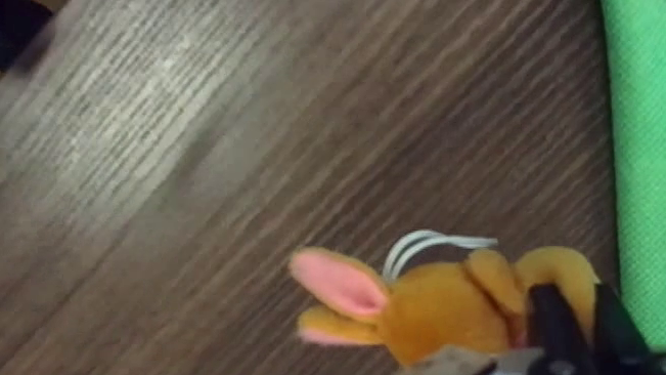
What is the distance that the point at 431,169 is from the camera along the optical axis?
0.248m

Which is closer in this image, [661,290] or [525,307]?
[525,307]

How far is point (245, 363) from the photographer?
10.36 inches

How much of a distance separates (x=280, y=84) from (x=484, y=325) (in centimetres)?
11.6

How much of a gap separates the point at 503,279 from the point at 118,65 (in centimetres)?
14.6

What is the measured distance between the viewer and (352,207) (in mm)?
252

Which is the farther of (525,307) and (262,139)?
(262,139)

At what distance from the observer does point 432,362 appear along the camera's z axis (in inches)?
4.94

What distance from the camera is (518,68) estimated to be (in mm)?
241

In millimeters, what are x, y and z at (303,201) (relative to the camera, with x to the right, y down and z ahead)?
(-9, 5, 254)

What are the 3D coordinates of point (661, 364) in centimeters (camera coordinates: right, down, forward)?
(5.6, 3.0, 12.1)

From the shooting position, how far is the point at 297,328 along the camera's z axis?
0.259 metres

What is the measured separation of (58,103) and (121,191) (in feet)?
0.106

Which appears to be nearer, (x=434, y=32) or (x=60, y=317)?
(x=434, y=32)

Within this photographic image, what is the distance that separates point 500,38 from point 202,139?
10.1 cm

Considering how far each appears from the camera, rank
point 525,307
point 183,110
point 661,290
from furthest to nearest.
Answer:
1. point 183,110
2. point 661,290
3. point 525,307

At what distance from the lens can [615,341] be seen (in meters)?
0.132

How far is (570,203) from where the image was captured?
0.802 ft

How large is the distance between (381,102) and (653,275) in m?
0.106

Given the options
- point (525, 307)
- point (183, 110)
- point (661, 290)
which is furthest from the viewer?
point (183, 110)

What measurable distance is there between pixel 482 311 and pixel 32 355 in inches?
6.72

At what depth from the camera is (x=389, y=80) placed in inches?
9.67

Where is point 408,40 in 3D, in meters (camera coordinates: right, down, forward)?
(0.025, -0.047, 0.243)
